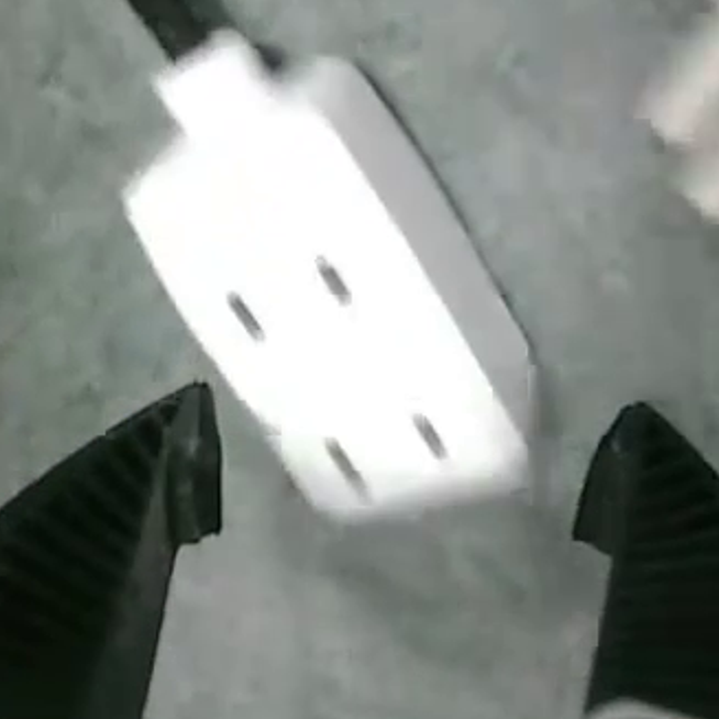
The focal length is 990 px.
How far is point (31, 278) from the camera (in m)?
0.14
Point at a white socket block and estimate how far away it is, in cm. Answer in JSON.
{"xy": [328, 317], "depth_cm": 12.0}
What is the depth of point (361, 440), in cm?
12.8
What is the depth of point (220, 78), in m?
0.11
